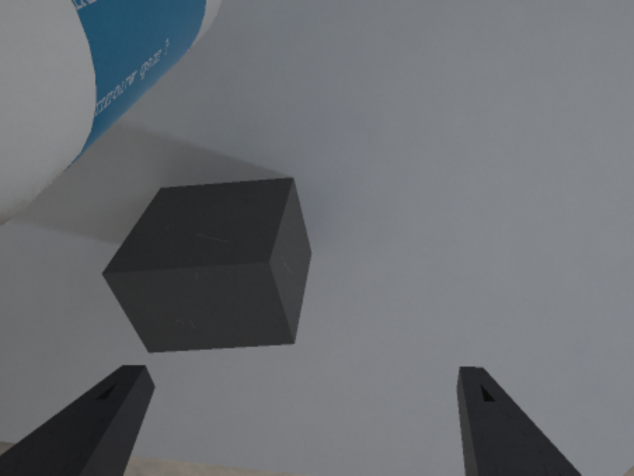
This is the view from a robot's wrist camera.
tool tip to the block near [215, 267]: 1.5 in
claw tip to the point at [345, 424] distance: 5.9 in
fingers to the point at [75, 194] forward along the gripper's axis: 2.7 in
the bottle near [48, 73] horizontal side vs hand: Left
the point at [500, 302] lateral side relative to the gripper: Right
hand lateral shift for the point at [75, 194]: Left by 3.3 in
